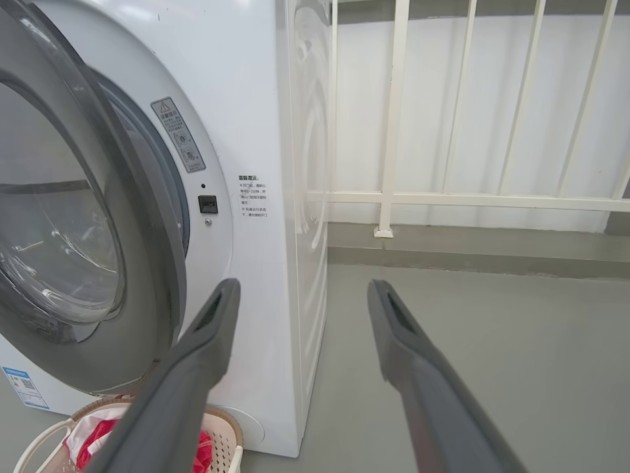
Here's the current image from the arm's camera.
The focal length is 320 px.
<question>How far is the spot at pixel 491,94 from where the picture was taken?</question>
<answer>Somewhere near 118.0 centimeters.</answer>
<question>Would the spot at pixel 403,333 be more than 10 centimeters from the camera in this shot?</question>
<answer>no</answer>
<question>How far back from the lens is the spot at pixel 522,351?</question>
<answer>It's 79.9 centimeters away.</answer>
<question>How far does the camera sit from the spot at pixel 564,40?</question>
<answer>About 111.3 centimeters.</answer>
